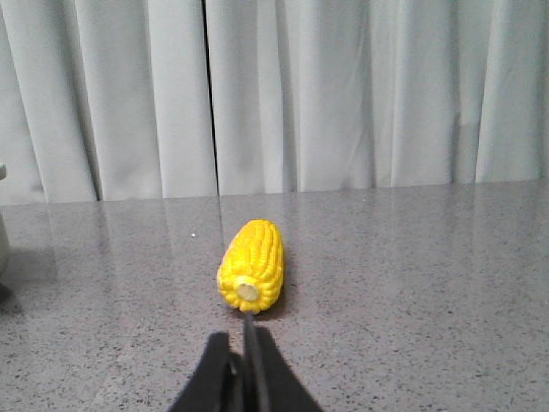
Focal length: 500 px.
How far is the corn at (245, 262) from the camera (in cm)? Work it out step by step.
Actual span ≈ 5.0 cm
Opposite edges: (224, 255), (283, 275)
Span in the image = √((283 - 224)² + (275 - 255)²) = 62 px
Distance = focal length · actual span / span in the image = 500 · 5.0 / 62 = 40.3 cm
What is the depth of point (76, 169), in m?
0.800
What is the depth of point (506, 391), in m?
0.283
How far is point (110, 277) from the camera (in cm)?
49.3
